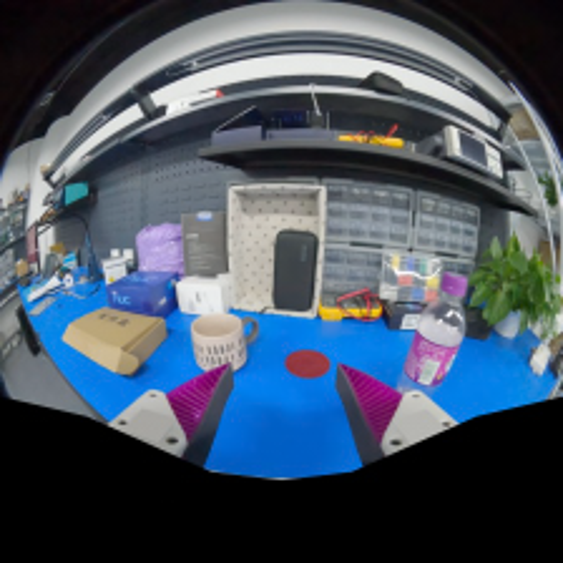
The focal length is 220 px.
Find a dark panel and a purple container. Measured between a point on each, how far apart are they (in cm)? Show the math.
Dark panel: at (277, 252), depth: about 55.4 cm
Purple container: at (159, 250), depth: about 63.3 cm
Gap in the image plane: about 38.9 cm
Depth gap = 63.3 - 55.4 = 7.9 cm
Distance = sqrt(gap in the image plane^2 + depth gap^2) = sqrt(38.9^2 + 7.9^2) = 39.7 cm
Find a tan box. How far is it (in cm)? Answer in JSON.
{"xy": [114, 338], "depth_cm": 32.4}
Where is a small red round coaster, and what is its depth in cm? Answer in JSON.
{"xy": [307, 363], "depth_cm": 40.7}
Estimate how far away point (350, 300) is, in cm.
60.0
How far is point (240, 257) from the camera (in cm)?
63.3
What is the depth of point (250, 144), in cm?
44.5
